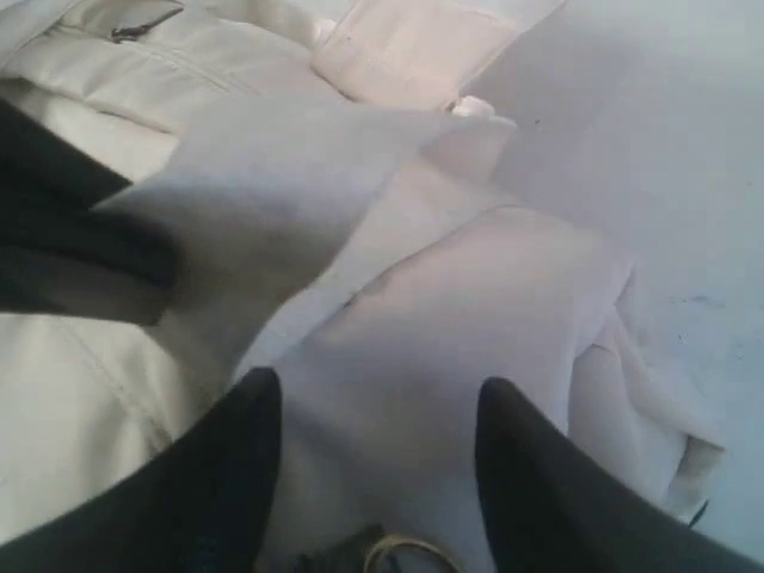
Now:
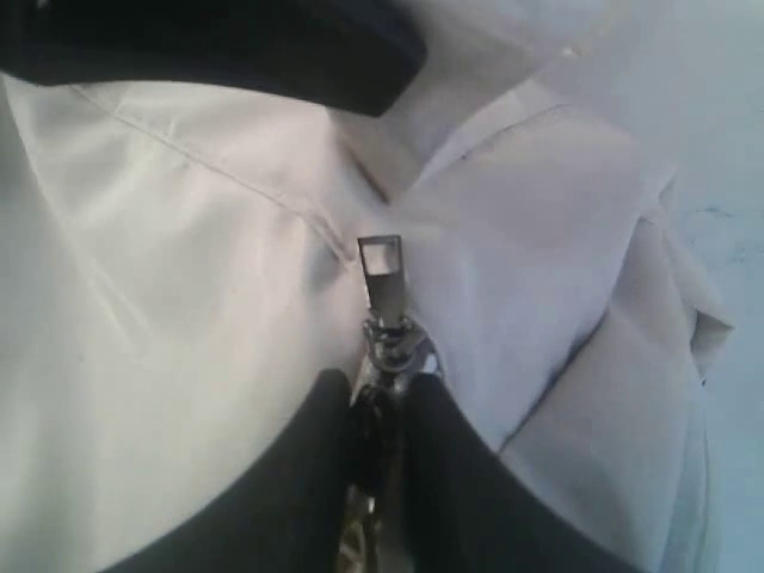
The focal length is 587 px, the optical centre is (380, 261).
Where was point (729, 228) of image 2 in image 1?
[727, 325]
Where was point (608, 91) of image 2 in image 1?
[574, 172]
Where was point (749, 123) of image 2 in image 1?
[738, 201]
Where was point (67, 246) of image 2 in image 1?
out of view
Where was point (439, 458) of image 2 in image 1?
on the gripper
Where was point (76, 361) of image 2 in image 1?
out of view
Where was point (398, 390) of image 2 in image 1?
moved
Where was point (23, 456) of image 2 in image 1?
out of view
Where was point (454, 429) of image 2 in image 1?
on the gripper
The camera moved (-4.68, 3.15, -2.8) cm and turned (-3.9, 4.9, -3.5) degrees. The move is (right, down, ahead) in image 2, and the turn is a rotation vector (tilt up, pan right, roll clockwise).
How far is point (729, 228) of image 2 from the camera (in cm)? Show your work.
Match in image 1: (727, 325)
Lens distortion: small
Corrected for the turn = (727, 325) rotated by (3.9, -4.9, 3.5) degrees = (657, 301)
Parallax in y = 301 - 228 = 73 px
Pixels from centre = 301 - 261 = 40 px
Depth = (focal length * move down - pixels from centre * move ahead) / parallax = (587 * 3.15 - 40 * (-2.8)) / 73 = (1849.05 - (-112)) / 73 = 1961.05 / 73 = 26.9 cm
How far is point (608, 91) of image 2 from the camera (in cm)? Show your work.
Match in image 1: (574, 172)
Lens distortion: small
Corrected for the turn = (574, 172) rotated by (3.9, -4.9, 3.5) degrees = (528, 144)
Parallax in x = 528 - 608 = -80 px
Pixels from centre = 528 - 380 = 148 px
Depth = (focal length * move right - pixels from centre * move ahead) / parallax = (587 * (-4.68) - 148 * (-2.8)) / (-80) = (-2747.16 - (-414.4)) / (-80) = -2332.76 / (-80) = 29.2 cm
